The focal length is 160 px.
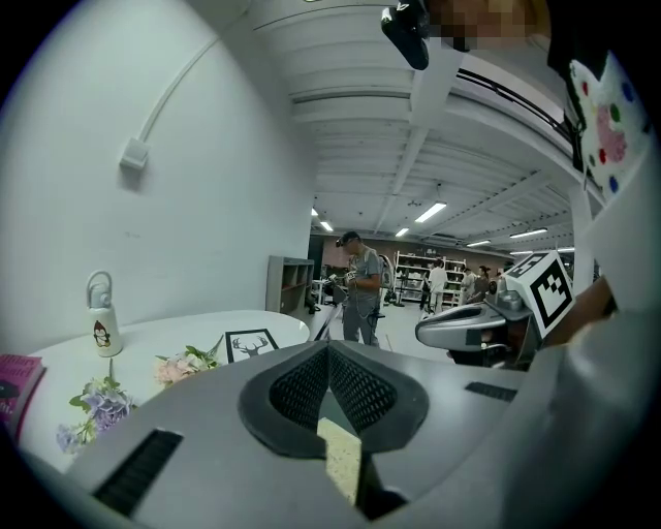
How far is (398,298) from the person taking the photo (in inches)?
194.41

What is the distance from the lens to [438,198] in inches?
100.63

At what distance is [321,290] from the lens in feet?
13.068

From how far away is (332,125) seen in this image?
142.9 centimetres

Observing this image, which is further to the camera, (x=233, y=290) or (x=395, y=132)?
(x=395, y=132)

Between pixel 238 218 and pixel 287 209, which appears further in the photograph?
pixel 287 209

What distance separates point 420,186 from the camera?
2362 mm

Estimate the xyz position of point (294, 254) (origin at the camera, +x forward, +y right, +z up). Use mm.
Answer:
(1687, -349, 116)

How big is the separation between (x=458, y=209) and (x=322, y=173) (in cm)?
307.1

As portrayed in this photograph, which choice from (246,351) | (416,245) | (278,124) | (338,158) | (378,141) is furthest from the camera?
(416,245)

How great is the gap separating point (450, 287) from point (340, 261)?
387.7 centimetres

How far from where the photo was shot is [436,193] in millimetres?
2450

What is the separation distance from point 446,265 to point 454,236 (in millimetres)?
1023

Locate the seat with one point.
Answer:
(341, 457)

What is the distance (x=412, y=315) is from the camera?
3784 millimetres

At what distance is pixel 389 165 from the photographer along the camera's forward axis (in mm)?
2009

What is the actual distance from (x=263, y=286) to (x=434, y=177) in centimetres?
286.3

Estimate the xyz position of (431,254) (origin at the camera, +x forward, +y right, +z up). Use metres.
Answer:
(4.392, 3.341, 0.336)
